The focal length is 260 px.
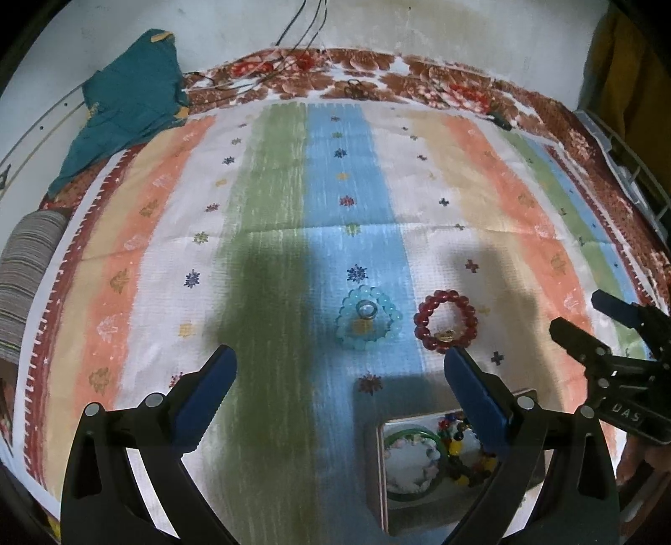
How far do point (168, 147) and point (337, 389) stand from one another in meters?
0.549

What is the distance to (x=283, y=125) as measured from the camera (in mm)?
434

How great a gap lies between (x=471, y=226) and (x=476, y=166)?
0.183 m

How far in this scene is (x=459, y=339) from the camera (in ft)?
0.795

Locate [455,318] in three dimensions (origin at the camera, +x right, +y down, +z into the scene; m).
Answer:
(0.123, 0.045, 0.254)

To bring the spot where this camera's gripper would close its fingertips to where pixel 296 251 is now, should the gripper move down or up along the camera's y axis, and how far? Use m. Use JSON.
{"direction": "up", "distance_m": 0.063}

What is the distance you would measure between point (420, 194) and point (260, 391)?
1.060ft

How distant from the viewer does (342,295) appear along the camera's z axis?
265mm

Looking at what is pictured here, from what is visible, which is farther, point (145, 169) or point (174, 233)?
point (145, 169)

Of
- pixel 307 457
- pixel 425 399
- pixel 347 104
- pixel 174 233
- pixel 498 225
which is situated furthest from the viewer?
pixel 347 104

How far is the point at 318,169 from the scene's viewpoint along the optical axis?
1.208 feet

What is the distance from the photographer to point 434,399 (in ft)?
0.702

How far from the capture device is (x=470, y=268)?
0.285 meters

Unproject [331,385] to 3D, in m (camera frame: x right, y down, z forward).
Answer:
(-0.007, 0.098, 0.217)

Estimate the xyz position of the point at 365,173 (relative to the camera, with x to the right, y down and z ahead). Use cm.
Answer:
(3.8, -15.5, 36.6)

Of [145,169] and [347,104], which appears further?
[347,104]

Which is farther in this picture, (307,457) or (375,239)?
(375,239)

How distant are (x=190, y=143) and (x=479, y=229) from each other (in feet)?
1.788

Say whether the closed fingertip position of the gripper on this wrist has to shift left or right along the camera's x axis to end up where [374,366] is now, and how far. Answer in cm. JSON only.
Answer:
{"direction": "right", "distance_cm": 3.3}

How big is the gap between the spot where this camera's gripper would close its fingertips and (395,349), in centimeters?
12.6

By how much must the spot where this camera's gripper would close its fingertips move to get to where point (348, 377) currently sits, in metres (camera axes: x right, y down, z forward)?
(0.008, 0.057, 0.092)

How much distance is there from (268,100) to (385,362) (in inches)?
24.46

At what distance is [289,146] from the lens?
0.398 metres

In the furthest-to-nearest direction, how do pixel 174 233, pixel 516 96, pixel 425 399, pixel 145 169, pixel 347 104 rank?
pixel 516 96, pixel 347 104, pixel 145 169, pixel 174 233, pixel 425 399

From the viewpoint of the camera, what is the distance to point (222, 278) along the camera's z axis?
0.263 metres

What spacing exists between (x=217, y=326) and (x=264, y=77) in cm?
71.0

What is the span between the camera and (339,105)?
495 mm
